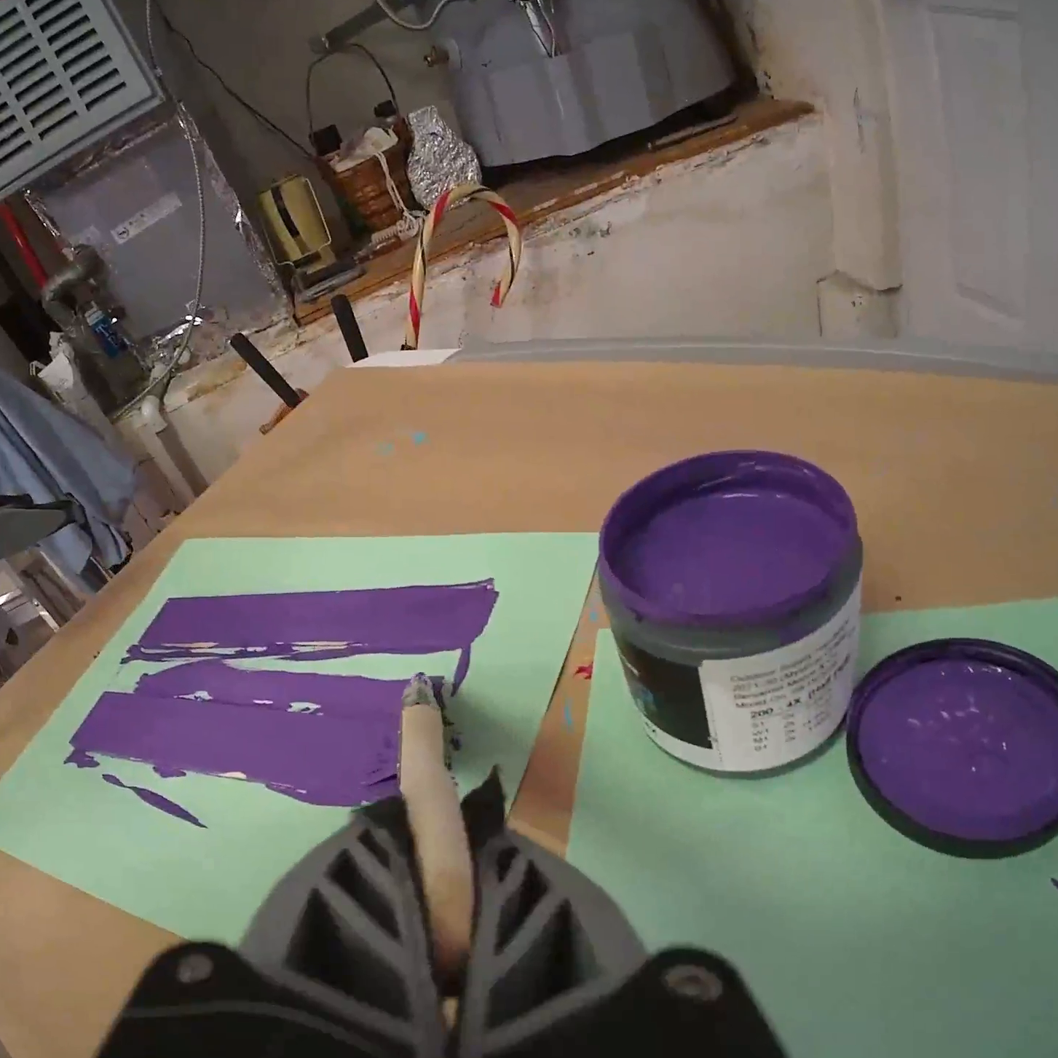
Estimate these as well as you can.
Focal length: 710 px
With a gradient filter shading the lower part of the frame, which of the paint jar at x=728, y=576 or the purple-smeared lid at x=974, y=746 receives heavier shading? The purple-smeared lid.
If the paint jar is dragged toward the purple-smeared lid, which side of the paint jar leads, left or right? Right.
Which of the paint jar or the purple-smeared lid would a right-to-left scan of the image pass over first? The purple-smeared lid.
